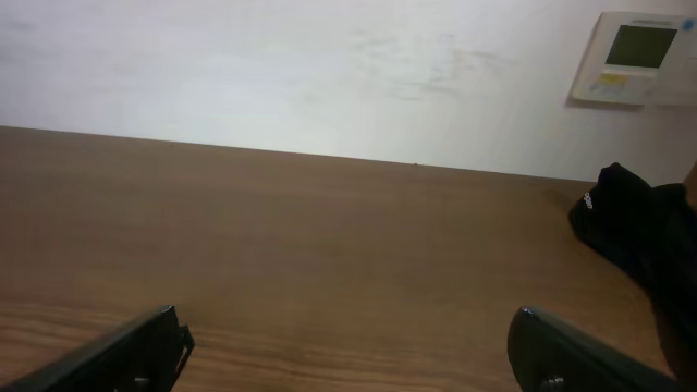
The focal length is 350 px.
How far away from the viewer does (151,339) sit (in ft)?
0.26

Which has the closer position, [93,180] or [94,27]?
[93,180]

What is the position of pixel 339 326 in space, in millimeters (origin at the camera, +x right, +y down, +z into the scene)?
(-5, 114, 307)

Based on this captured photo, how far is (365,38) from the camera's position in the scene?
1.772 feet

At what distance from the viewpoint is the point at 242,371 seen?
0.26 metres

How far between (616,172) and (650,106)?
0.21 meters

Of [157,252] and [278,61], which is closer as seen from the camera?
[157,252]

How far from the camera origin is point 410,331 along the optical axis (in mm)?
309

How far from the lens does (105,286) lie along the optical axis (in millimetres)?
324

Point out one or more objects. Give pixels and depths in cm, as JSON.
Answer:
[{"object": "small screen", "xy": [634, 60], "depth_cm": 52.2}]

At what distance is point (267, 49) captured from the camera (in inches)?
21.77

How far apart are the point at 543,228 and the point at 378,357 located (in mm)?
329

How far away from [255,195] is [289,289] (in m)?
0.19

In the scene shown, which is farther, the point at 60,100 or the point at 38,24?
the point at 60,100

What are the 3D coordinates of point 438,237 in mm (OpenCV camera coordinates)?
(116, 54, 439)

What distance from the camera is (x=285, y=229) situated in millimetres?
428

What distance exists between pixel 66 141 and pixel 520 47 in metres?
0.76

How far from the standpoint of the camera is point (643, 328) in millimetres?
336
